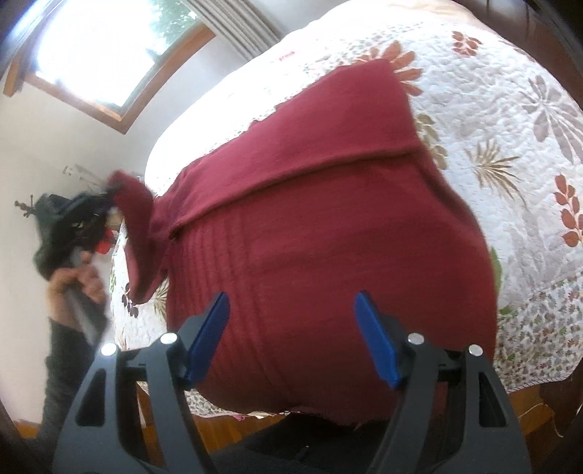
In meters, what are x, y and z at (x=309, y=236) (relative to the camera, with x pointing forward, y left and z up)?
(0.221, -0.016, 0.003)

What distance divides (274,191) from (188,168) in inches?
10.00

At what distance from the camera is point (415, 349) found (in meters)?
0.066

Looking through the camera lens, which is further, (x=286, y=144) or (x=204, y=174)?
(x=204, y=174)

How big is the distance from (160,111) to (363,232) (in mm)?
2245

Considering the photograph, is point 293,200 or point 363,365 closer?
point 363,365

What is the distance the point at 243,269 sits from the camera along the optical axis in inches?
9.61

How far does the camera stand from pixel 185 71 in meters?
1.313

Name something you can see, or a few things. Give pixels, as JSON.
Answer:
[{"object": "wood-framed window", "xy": [98, 55]}]

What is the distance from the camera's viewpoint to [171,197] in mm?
401

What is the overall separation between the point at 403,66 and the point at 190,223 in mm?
437

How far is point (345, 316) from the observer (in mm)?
194

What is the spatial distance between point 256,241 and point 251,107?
0.750m

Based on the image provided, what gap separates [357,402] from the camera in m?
0.196

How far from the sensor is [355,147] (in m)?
0.225

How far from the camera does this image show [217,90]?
983mm

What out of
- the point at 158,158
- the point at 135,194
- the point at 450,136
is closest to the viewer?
the point at 450,136

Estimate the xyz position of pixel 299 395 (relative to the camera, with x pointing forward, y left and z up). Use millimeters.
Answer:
(214, -7, -179)
